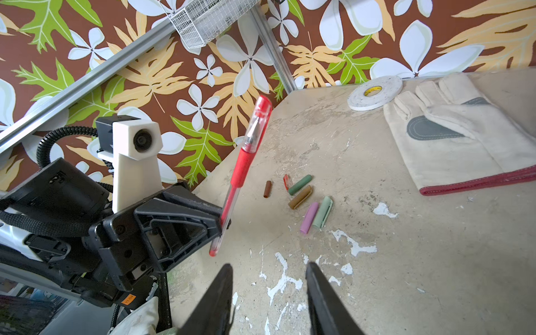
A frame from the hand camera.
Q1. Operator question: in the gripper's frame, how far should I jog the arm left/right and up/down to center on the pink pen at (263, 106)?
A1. left 0.3 centimeters, then up 6.7 centimeters

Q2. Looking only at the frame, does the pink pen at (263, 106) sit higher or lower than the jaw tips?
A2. higher

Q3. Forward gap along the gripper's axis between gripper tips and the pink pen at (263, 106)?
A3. 5.6 centimeters

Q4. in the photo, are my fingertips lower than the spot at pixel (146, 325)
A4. no

